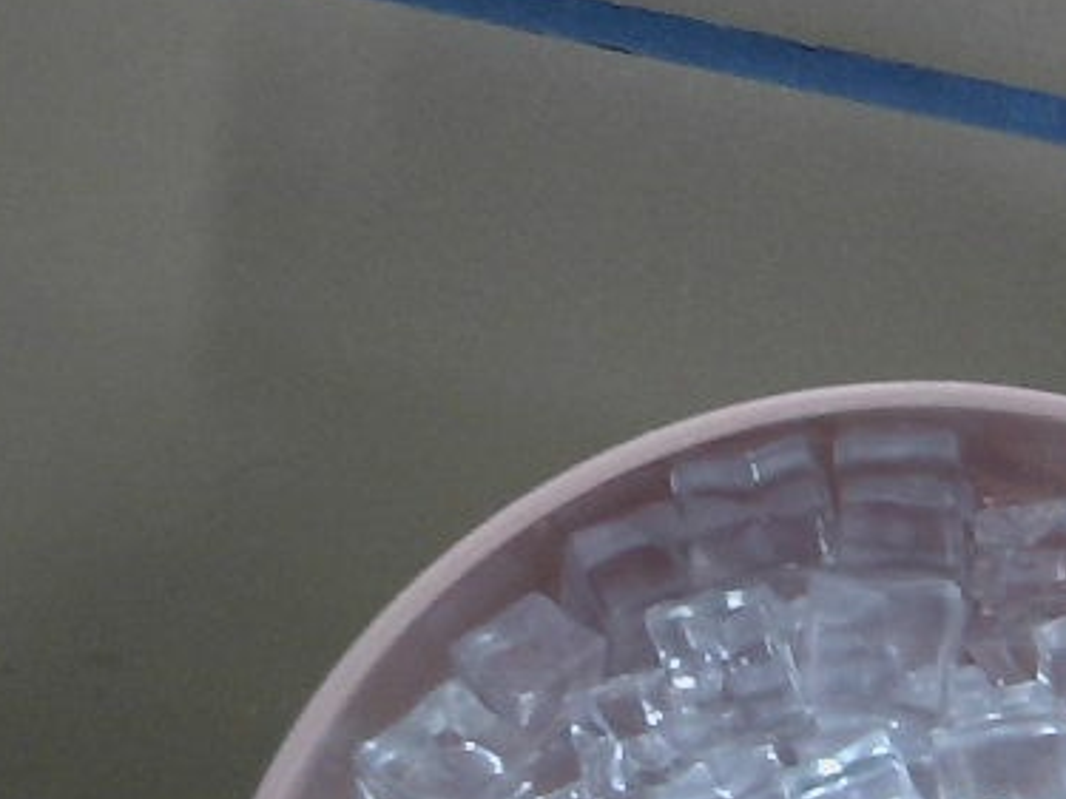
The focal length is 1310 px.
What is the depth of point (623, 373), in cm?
28.1
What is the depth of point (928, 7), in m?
0.281
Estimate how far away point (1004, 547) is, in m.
0.230
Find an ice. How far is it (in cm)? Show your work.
Position in the image: (530, 655)
Opposite edges: (483, 703), (568, 618)
Span in the image = √((568 − 483)² + (703 − 618)²) = 120 px
Physical span ≈ 2.1 cm
Depth = focal length × physical span / span in the image = 1310 × 2.1 / 120 = 22.9 cm
